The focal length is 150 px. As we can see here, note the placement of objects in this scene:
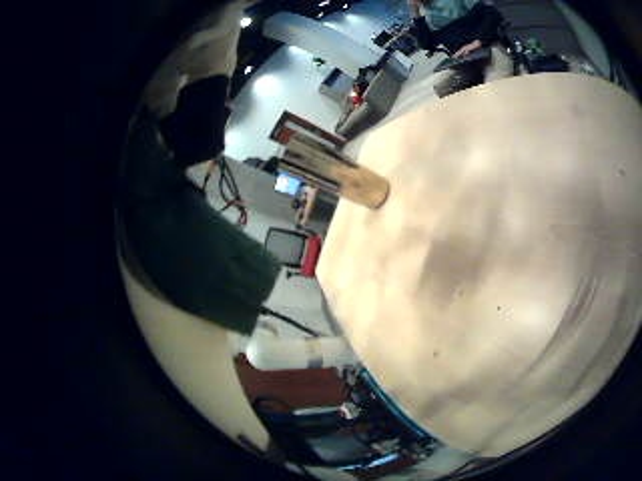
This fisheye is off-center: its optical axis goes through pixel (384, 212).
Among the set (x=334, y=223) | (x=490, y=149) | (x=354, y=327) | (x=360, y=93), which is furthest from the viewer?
(x=360, y=93)

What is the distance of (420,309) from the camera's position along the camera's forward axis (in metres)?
0.229

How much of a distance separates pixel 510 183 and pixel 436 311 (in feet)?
0.759

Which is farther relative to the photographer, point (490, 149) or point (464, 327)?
point (490, 149)

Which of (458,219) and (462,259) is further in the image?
(458,219)

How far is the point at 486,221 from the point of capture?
199 mm

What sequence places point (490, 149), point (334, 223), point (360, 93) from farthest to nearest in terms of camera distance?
point (360, 93) > point (334, 223) > point (490, 149)

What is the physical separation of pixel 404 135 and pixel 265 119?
3871 mm

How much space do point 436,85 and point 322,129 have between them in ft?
11.378

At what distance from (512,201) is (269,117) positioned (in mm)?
4219

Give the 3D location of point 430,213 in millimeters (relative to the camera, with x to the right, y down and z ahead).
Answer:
(87, 3, 287)

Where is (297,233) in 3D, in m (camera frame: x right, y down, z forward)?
(-1.065, 0.265, 1.656)

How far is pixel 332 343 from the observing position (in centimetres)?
32.3

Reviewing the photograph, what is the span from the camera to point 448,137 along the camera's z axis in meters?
0.311

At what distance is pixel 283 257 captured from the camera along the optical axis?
1.546 m

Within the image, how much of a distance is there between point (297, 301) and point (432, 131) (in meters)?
2.287

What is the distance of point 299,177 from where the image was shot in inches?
12.16

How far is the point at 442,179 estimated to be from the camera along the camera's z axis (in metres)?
0.291

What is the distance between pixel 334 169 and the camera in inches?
12.55

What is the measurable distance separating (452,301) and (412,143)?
398 millimetres

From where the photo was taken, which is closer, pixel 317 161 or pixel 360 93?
pixel 317 161

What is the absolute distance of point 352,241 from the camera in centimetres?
48.6

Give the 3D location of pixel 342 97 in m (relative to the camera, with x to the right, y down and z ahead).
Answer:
(-1.087, -2.856, 3.091)
